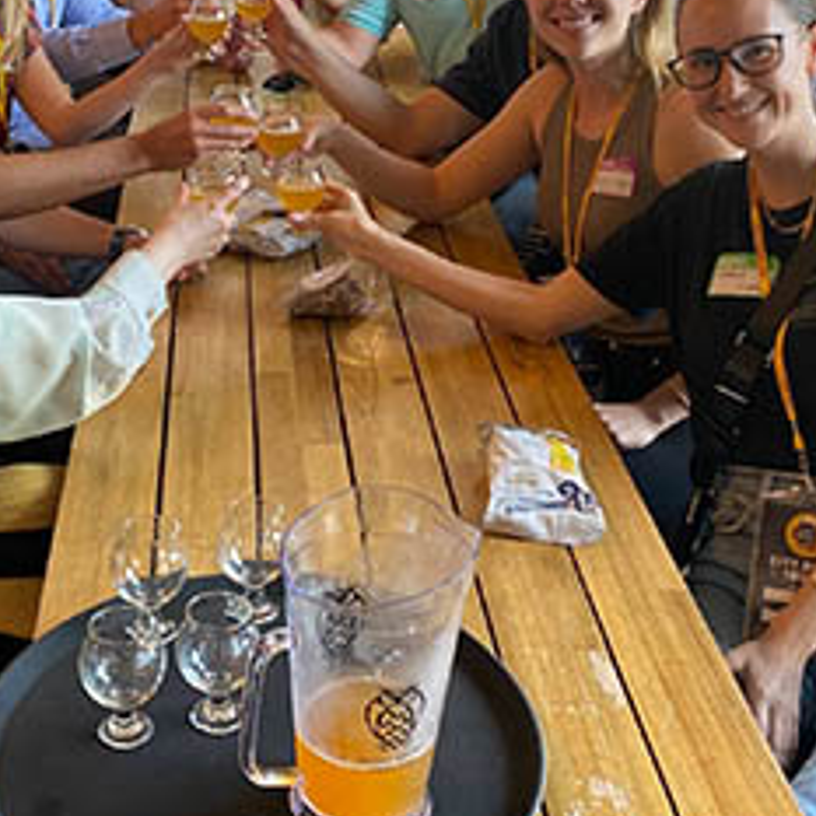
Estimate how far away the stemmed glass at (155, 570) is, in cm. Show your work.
Edge pixels: (175, 521), (147, 630)
Actual span ≈ 12.1 cm
Apparent span = √((175 - 147)² + (630 - 521)²) = 113 px
Focal length ≈ 1400 px
Depth = focal length × actual span / apparent span = 1400 × 12.1 / 113 = 149.9 cm
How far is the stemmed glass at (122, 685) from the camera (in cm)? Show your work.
Edge pixels: (135, 606), (103, 747)
Actual span ≈ 14.1 cm
Apparent span = √((135 - 103)² + (747 - 606)²) = 145 px
Depth = focal length × actual span / apparent span = 1400 × 14.1 / 145 = 136.1 cm
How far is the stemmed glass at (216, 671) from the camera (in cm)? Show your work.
Edge pixels: (229, 587), (195, 730)
Actual span ≈ 14.6 cm
Apparent span = √((229 - 195)² + (730 - 587)²) = 147 px
Depth = focal length × actual span / apparent span = 1400 × 14.6 / 147 = 139.0 cm
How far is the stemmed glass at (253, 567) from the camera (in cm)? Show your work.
Edge pixels: (267, 501), (251, 621)
Actual span ≈ 13.4 cm
Apparent span = √((267 - 251)² + (621 - 501)²) = 121 px
Depth = focal length × actual span / apparent span = 1400 × 13.4 / 121 = 155.0 cm
